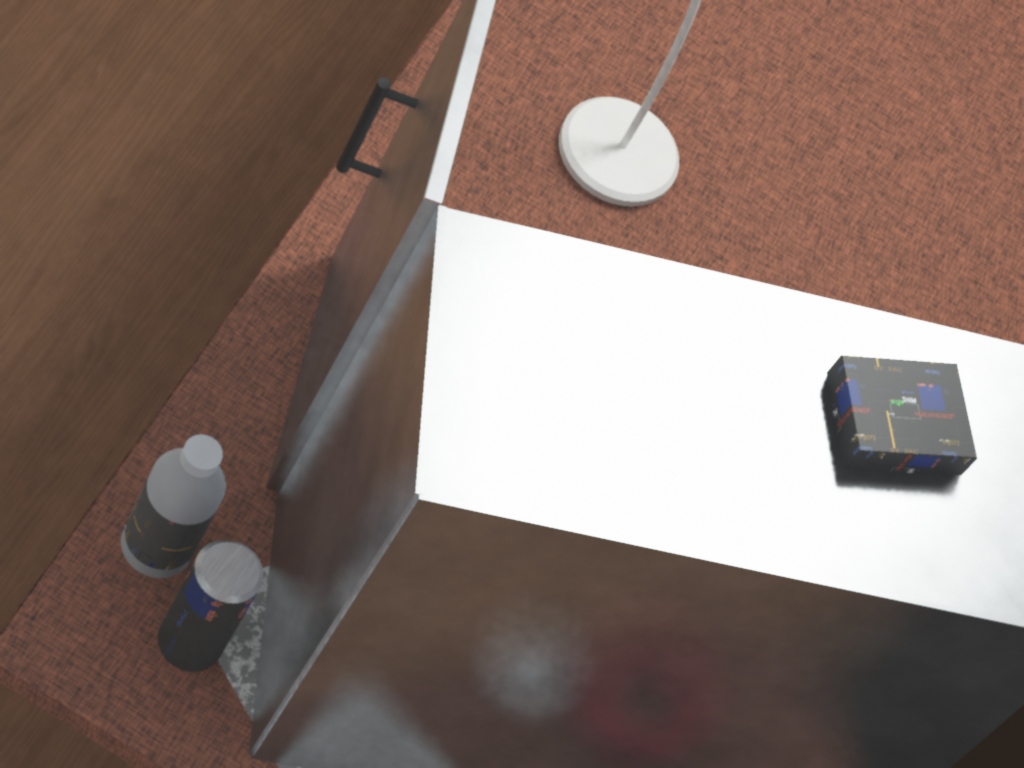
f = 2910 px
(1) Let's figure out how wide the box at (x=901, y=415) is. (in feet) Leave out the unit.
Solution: 0.3
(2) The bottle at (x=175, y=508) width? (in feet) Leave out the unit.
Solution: 0.2
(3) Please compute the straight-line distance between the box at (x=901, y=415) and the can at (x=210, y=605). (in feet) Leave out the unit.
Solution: 1.8
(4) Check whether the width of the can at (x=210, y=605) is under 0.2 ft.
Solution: yes
